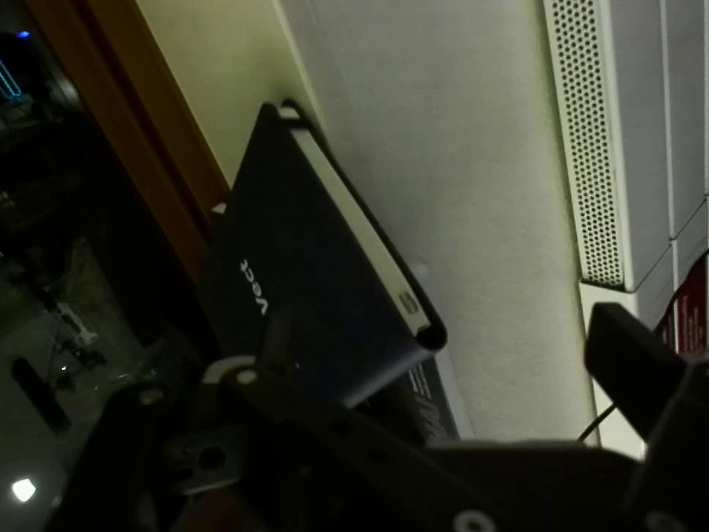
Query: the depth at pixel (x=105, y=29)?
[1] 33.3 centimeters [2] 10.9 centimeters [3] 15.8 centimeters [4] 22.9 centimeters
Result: [1] 33.3 centimeters
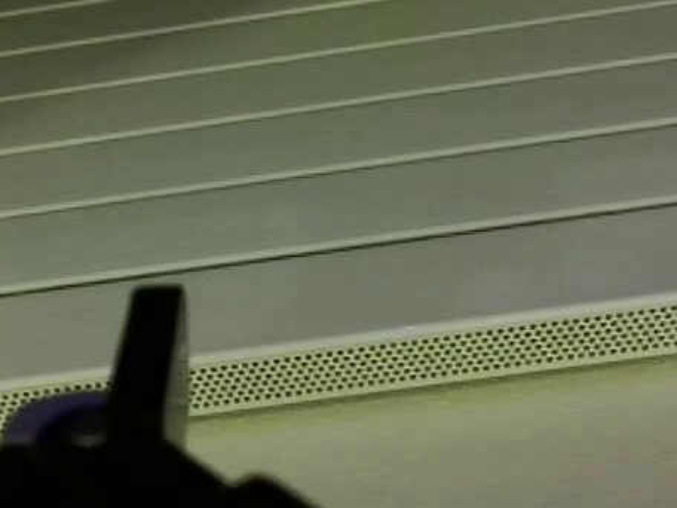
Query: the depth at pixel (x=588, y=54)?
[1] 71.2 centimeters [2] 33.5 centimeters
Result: [1] 71.2 centimeters
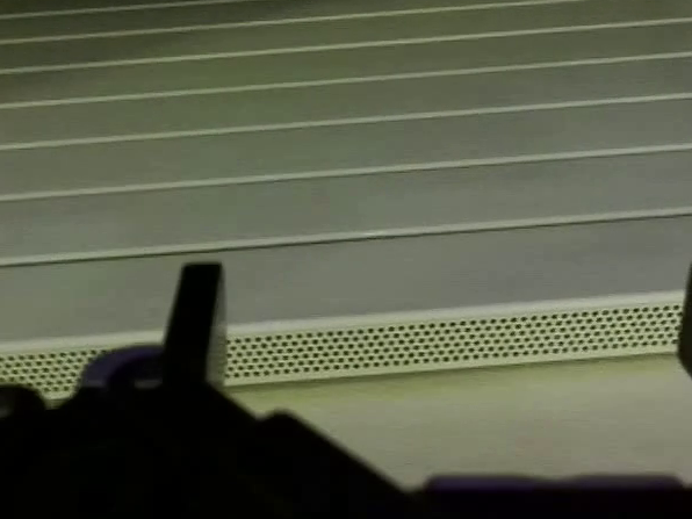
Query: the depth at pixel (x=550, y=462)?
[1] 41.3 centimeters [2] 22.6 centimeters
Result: [1] 41.3 centimeters
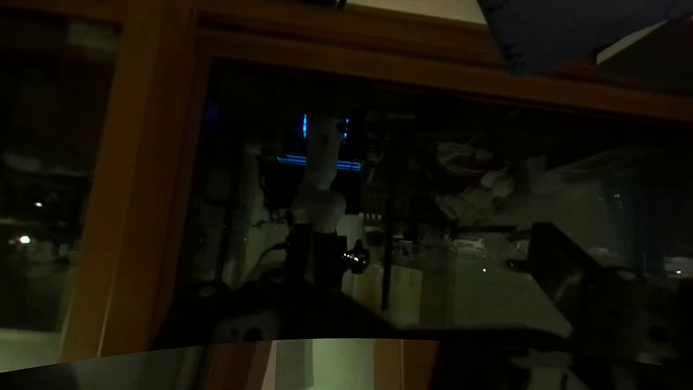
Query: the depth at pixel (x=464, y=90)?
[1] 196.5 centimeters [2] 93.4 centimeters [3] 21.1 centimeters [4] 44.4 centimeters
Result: [4] 44.4 centimeters
